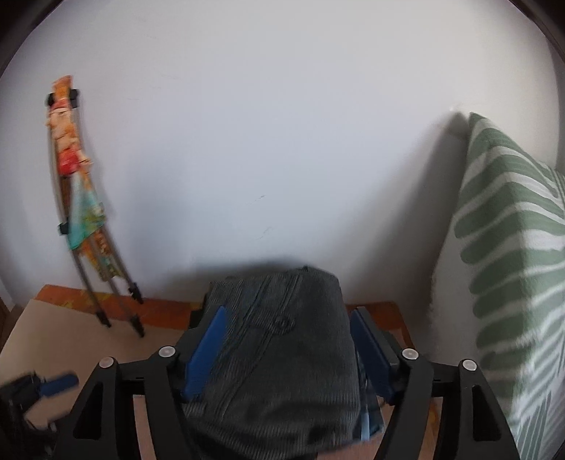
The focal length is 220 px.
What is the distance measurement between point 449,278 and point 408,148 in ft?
0.676

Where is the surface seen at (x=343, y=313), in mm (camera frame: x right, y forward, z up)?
(77, 261, -104)

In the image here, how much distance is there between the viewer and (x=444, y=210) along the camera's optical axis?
0.322 meters

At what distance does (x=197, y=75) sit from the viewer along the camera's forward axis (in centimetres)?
23.4

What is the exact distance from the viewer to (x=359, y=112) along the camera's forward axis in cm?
26.0

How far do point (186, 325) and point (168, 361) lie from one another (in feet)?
1.253

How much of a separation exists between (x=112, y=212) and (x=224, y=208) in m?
0.228

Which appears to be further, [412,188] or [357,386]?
[412,188]

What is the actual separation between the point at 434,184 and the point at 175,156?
40.6 cm

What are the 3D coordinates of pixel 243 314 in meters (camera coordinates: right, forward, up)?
(-0.050, 0.270, -0.107)

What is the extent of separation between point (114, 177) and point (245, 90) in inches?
10.18

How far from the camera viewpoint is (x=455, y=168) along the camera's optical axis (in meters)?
0.284

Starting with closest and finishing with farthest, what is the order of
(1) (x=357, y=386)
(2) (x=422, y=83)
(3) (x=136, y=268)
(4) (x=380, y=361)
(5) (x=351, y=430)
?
1. (4) (x=380, y=361)
2. (5) (x=351, y=430)
3. (1) (x=357, y=386)
4. (2) (x=422, y=83)
5. (3) (x=136, y=268)

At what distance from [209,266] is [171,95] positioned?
290 mm

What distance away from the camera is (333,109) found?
0.852 feet

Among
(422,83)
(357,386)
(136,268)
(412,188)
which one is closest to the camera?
(357,386)

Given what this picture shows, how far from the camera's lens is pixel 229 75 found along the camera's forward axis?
23.7cm

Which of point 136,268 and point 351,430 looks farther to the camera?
point 136,268

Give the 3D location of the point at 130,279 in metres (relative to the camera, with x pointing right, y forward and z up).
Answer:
(-0.336, 0.403, -0.101)

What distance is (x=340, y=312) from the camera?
260mm

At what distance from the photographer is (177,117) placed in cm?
26.2

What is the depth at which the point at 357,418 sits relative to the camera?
0.142m

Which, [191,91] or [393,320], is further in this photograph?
[393,320]
